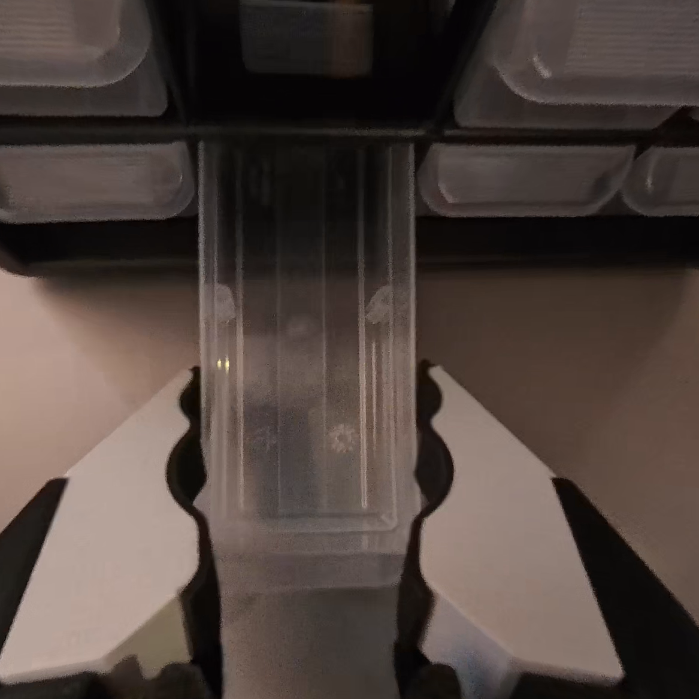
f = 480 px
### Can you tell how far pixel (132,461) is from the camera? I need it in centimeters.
Roughly 8.9 cm.

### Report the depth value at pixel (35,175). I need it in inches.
It's about 4.9 in away.

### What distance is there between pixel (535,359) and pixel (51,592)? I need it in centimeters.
It's about 17.5 cm.

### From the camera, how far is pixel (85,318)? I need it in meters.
0.170 m.

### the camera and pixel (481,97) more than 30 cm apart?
No.

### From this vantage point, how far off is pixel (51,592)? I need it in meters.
It's 0.061 m away.

